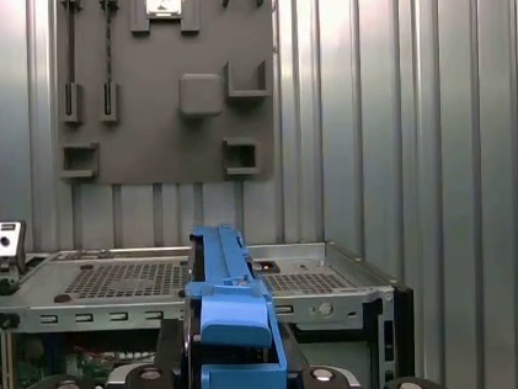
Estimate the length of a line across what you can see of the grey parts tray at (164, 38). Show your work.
True span ≈ 20.1 cm
Edge pixels: (58, 72), (272, 68)
Span in pixels = √((272 - 58)² + (72 - 68)²) = 214 px
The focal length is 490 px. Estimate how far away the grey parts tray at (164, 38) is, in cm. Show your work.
Depth = focal length × true span / span in pixels = 490 × 20.1 / 214 = 46.0 cm
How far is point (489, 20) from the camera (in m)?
0.478
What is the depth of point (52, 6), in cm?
47.2
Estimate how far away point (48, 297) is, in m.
0.325
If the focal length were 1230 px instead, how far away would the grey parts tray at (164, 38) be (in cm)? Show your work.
Depth = focal length × true span / span in pixels = 1230 × 20.1 / 214 = 115.5 cm
